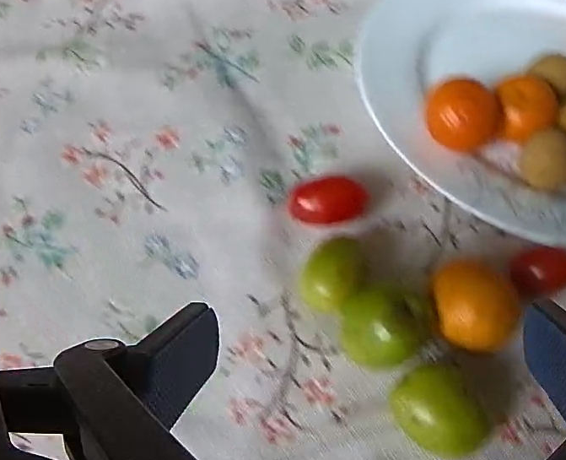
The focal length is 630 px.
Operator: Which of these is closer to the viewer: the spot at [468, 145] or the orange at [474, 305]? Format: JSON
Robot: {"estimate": "orange at [474, 305]"}
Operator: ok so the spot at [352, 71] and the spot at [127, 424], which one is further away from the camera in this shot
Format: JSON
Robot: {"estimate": "spot at [352, 71]"}
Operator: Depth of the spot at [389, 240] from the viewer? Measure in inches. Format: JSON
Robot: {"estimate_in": 9.9}
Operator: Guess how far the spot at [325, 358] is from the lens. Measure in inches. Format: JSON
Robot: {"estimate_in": 8.8}
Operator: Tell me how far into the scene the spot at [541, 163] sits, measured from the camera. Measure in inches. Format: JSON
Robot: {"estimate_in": 9.6}
